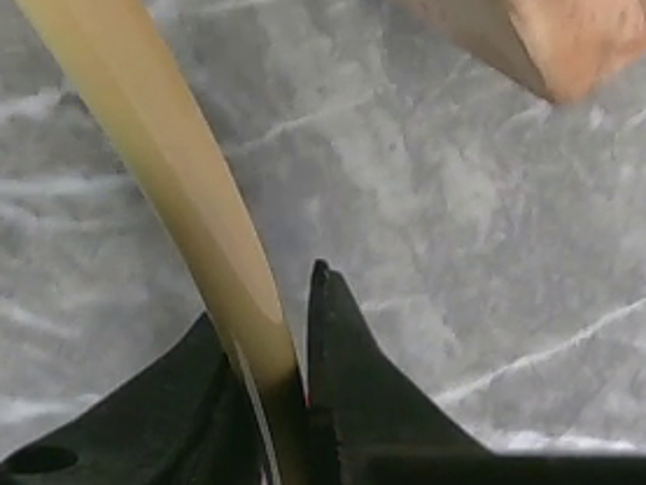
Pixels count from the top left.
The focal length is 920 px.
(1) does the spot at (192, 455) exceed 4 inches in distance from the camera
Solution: No
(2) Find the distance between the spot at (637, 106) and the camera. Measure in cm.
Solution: 18.3 centimetres
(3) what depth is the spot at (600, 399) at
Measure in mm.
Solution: 228 millimetres
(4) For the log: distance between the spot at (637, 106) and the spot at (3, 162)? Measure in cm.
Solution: 12.2 centimetres
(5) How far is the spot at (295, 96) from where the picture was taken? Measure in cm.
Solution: 15.2 centimetres
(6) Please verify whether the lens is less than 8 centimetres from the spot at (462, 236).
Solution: No
